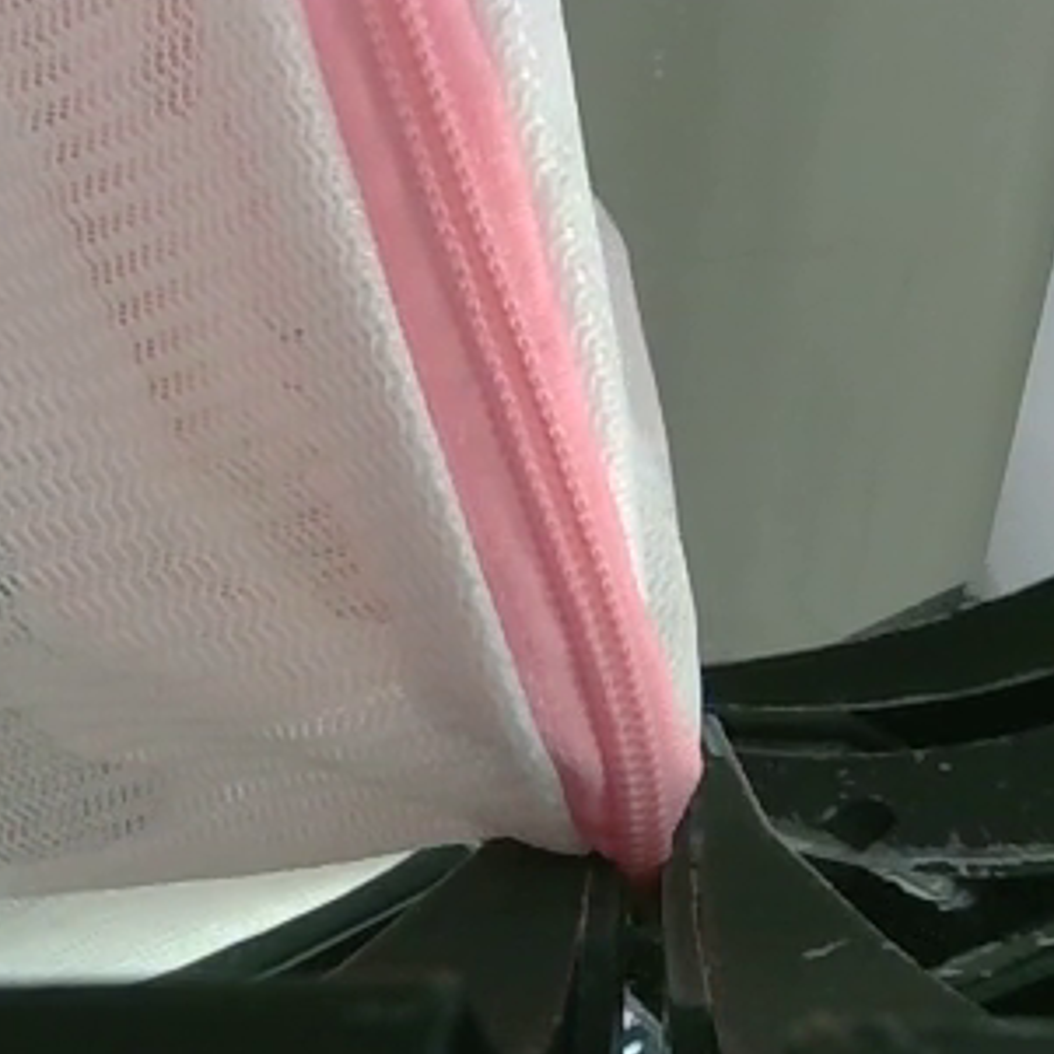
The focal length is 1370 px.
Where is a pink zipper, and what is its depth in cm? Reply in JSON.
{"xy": [432, 141], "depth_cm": 8.4}
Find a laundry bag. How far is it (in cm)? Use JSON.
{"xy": [82, 477], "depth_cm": 10.8}
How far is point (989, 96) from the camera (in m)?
0.577
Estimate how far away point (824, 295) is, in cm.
52.3
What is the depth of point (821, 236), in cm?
50.7
